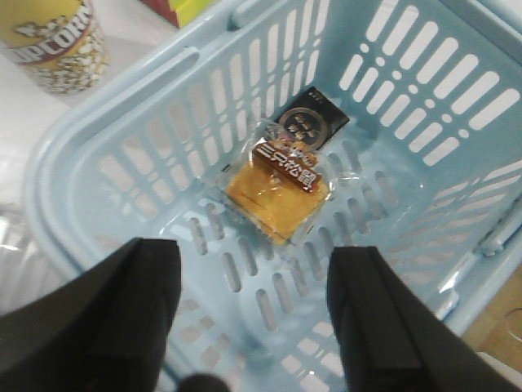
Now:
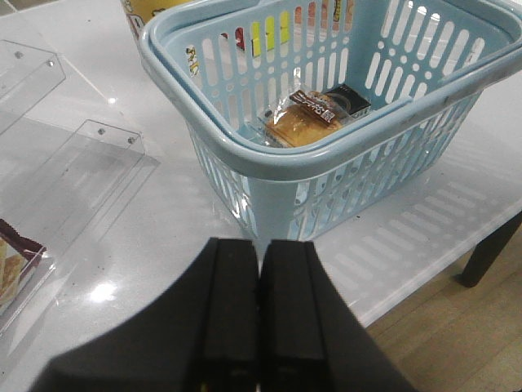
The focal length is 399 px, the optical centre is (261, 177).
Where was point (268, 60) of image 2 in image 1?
[219, 112]
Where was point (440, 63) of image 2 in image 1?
[448, 96]
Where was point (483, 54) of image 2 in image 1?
[514, 108]
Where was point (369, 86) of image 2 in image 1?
[345, 88]
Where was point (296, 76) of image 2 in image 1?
[255, 107]
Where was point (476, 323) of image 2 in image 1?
hidden
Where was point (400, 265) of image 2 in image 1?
hidden
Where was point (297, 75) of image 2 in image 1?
[256, 105]
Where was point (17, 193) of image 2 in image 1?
out of view
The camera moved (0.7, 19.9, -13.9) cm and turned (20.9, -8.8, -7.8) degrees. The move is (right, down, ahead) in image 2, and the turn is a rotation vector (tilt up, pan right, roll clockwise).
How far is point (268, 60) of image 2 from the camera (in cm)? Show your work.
In image 1: (219, 112)
Lens distortion: small
With the camera's turn undone = (219, 112) rotated by (-20.9, 8.8, 7.8) degrees = (280, 258)
Disparity in y = 258 - 60 = 198 px
Pixels from centre = 258 - 177 = 81 px
Depth = (focal length * move down - pixels from centre * move ahead) / disparity = (399 * 19.9 - 81 * (-13.9)) / 198 = (7940.1 - (-1125.9)) / 198 = 9066 / 198 = 45.8 cm
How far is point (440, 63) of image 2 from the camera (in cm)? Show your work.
In image 1: (448, 96)
Lens distortion: small
With the camera's turn undone = (448, 96) rotated by (-20.9, 8.8, 7.8) degrees = (531, 276)
Disparity in y = 276 - 63 = 213 px
Pixels from centre = 276 - 177 = 99 px
Depth = (focal length * move down - pixels from centre * move ahead) / disparity = (399 * 19.9 - 99 * (-13.9)) / 213 = (7940.1 - (-1376.1)) / 213 = 9316.2 / 213 = 43.7 cm
